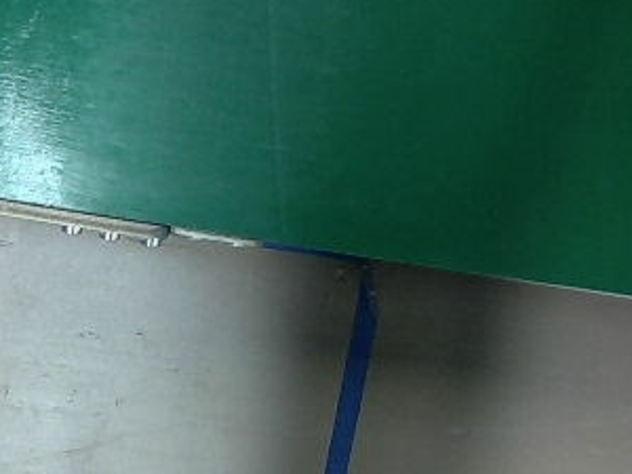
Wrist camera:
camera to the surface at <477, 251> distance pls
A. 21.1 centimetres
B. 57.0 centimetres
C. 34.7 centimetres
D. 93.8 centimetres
C. 34.7 centimetres

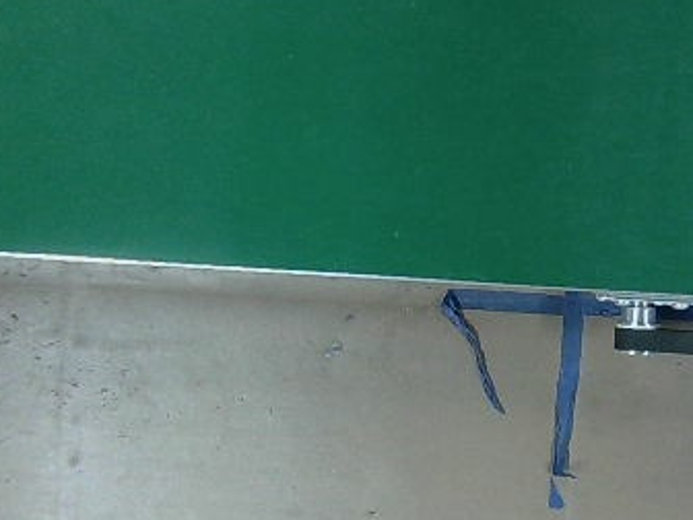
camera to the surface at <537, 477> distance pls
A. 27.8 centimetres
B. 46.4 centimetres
B. 46.4 centimetres

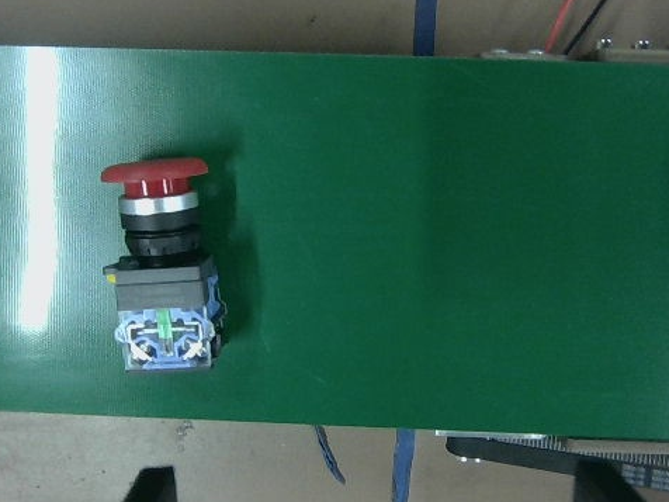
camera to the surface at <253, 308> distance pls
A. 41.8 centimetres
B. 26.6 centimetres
B. 26.6 centimetres

